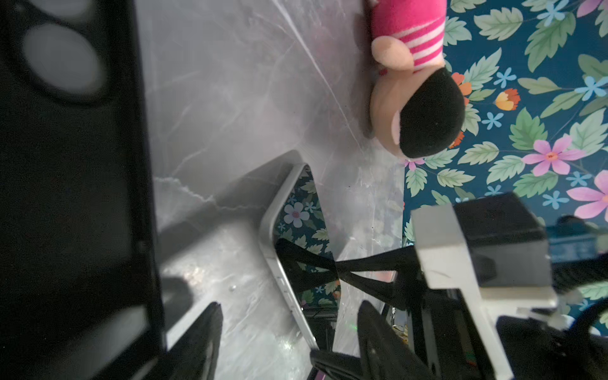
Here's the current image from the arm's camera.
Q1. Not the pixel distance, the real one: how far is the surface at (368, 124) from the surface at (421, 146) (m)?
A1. 0.069

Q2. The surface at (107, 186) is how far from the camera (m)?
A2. 0.070

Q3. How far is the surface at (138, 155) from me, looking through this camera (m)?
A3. 0.076

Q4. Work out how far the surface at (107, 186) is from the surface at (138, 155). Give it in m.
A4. 0.014

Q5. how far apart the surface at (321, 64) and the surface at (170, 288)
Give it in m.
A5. 0.172

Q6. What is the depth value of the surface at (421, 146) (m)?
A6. 0.230

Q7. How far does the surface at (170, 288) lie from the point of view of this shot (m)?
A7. 0.091

